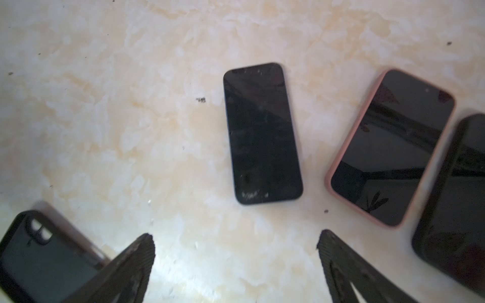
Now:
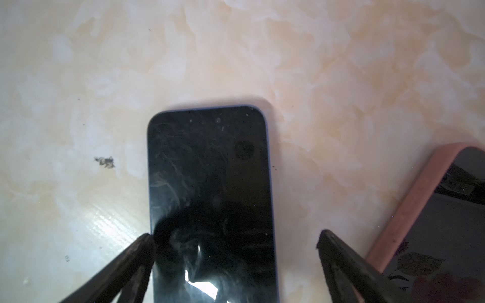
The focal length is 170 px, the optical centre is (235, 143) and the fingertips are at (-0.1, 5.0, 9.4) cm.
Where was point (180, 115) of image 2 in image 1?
[239, 70]
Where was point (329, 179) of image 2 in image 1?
[319, 97]
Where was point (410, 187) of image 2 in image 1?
[367, 98]
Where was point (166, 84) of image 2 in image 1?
[229, 60]
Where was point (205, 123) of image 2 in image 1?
[252, 73]
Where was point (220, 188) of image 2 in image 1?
[262, 104]
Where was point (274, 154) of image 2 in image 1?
[288, 88]
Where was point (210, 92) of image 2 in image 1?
[251, 62]
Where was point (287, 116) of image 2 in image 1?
[293, 69]
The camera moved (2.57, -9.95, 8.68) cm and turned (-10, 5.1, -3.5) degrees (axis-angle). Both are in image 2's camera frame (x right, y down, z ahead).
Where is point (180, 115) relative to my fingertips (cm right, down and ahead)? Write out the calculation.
Same point in image 1: (239, 70)
Lens distortion: small, but non-square pixels can throw off triangulation
Depth ≈ 9.8 cm
Right of the camera = (x − centre x) × depth / focal length = (180 − 235) × 9.8 / 170 = -3.2 cm
Down from the camera = (y − centre y) × depth / focal length = (115 − 143) × 9.8 / 170 = -1.6 cm
Offset = (right, down, depth) − fingertips = (-3.2, -1.6, 9.8) − (-0.1, 5.0, 9.4) = (-3.1, -6.6, 0.4) cm
Between the fingers? no
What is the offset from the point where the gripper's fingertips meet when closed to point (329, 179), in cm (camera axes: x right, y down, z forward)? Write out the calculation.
Same point in image 1: (319, 97)
Lens distortion: small
With the camera's turn undone = (319, 97) rotated by (10, -5.1, 3.5) degrees = (309, 71)
Parallax in y = 71 − 179 = -108 px
Pixels from centre = 71 − 143 = -72 px
Depth = (focal length × move down − pixels from centre × move ahead) / parallax = (170 × (-9.95) − (-72) × 8.68) / (-108) = (-1691.5 − (-624.96)) / (-108) = -1066.54 / (-108) = 9.9 cm
Right of the camera ≈ 5.4 cm
Down from the camera ≈ 1.9 cm
Offset = (right, down, depth) − fingertips = (5.4, 1.9, 9.9) − (-0.1, 5.0, 9.4) = (5.5, -3.1, 0.5) cm
Between the fingers? no
